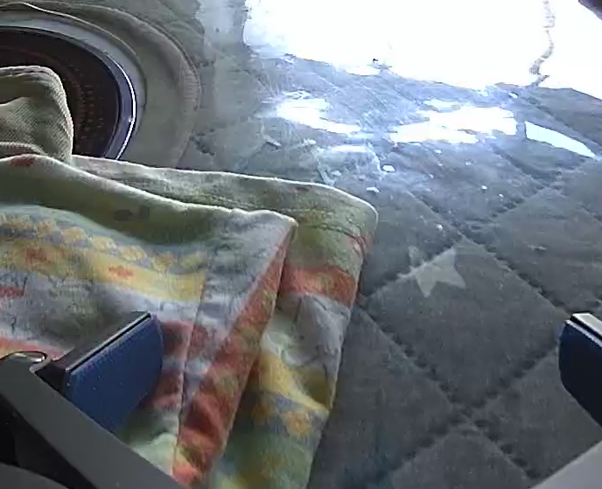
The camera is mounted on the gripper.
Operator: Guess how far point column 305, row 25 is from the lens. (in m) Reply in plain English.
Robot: Point column 305, row 25 is at a depth of 0.366 m.
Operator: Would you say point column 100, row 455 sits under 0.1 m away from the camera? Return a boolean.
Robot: true
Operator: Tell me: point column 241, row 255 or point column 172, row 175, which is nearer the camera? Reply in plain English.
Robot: Looking at point column 241, row 255 and point column 172, row 175, the camera sits closer to point column 241, row 255.
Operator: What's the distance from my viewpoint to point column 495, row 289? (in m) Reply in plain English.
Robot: The distance from the camera to point column 495, row 289 is 0.212 m.
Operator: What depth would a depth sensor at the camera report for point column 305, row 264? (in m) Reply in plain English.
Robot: Point column 305, row 264 is at a depth of 0.201 m.
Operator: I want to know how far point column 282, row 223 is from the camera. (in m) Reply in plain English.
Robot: Point column 282, row 223 is at a depth of 0.203 m.
